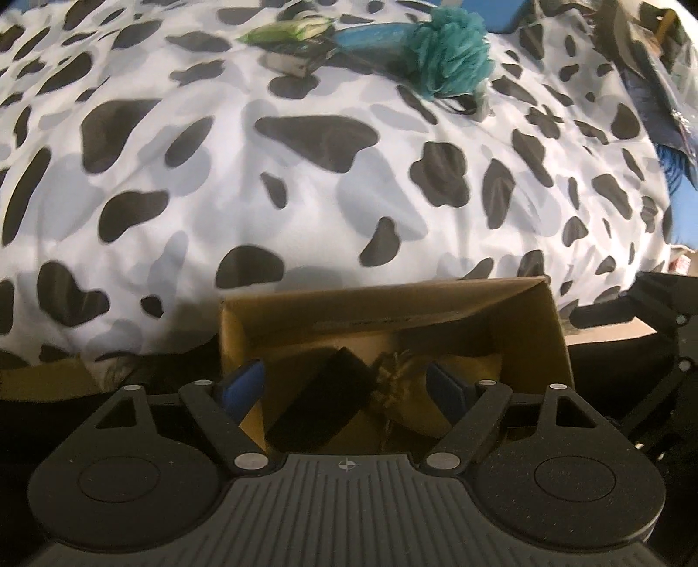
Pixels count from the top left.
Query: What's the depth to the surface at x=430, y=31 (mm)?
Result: approximately 262 millimeters
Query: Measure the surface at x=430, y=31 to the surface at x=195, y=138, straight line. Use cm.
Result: approximately 27.2 centimeters
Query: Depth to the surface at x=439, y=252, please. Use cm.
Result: approximately 26.8 centimeters
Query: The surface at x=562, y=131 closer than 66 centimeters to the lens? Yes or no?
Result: yes
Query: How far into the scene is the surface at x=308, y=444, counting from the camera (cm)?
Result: approximately 29.1 centimeters
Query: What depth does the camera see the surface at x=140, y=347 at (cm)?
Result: approximately 24.9 centimeters
